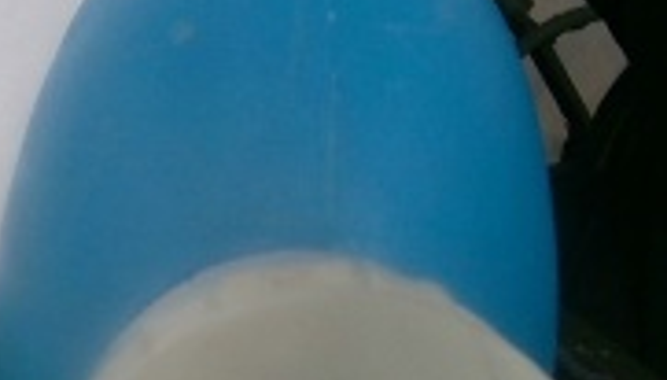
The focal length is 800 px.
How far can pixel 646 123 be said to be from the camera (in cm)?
43.6

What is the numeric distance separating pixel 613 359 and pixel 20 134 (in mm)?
264

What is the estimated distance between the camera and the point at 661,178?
1.380ft

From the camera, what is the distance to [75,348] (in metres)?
0.068

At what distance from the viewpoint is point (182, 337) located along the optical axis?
0.188ft

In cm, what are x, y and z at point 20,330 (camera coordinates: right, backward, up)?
(-3.0, -7.2, -1.3)

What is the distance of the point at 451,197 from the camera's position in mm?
74

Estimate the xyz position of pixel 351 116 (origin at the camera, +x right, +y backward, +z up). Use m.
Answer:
(0.001, -0.073, 0.006)

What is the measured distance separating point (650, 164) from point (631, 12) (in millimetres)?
79

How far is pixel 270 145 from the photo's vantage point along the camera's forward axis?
7.1cm

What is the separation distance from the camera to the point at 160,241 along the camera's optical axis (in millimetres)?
68

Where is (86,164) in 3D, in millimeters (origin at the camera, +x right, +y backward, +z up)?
(-23, -73, 3)

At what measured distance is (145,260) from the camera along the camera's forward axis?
0.068 metres

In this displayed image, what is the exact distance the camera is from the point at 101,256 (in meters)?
0.069
